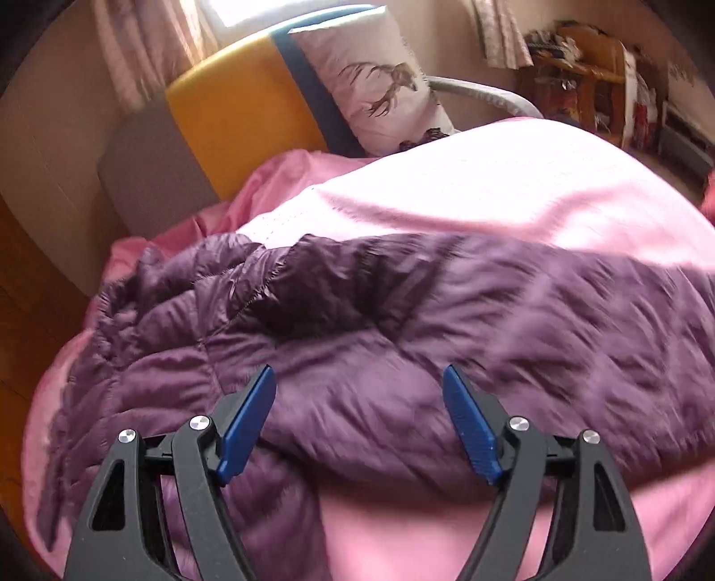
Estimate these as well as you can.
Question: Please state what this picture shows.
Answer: A purple quilted puffer garment lies spread on a bed with pink bedding, in front of two gripper fingers with blue pads.

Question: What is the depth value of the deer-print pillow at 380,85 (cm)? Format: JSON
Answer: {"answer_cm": 66.3}

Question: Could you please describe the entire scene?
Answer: A purple quilted garment is laid across pink bedding, with a two-fingered gripper in the foreground. Behind it are a headboard with grey, yellow and blue sections and a pale pillow printed with an antlered animal. Curtains hang near a bright window, and wooden furniture holding assorted items stands in the background on the right.

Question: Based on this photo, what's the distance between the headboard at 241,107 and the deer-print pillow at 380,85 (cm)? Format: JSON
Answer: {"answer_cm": 45.9}

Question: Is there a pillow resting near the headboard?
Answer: Yes, there is.

